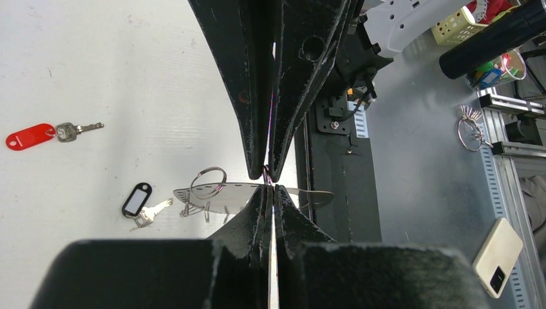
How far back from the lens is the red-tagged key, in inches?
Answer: 13.2 inches
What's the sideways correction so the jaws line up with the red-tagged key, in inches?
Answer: Left by 11.4 inches
